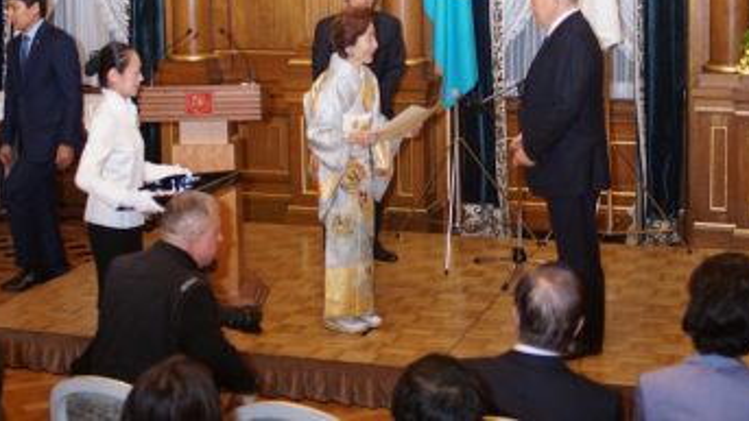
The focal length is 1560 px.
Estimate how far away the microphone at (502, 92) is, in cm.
910.9
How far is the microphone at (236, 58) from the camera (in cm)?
972.7
